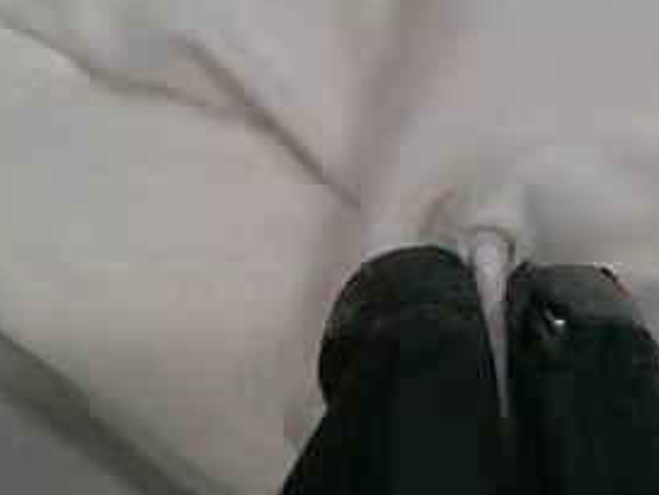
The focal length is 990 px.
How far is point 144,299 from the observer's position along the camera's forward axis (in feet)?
0.55

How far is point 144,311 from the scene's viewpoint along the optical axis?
166mm

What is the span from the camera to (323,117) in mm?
168

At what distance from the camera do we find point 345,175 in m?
0.16

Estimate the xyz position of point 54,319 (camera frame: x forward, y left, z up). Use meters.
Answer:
(0.170, 0.046, -0.012)

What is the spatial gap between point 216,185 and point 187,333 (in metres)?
0.03

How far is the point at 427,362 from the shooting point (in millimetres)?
74

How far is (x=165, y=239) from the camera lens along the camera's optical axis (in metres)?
0.17

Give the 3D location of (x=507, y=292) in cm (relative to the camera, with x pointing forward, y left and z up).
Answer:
(8.9, -1.6, -0.4)

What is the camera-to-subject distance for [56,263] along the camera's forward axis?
175 millimetres

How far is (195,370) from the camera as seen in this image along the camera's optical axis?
0.522 ft

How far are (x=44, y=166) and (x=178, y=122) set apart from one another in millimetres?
26

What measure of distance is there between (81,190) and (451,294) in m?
0.11

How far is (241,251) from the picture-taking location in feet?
0.54

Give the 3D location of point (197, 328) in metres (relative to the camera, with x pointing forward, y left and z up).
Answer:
(0.162, 0.021, -0.013)
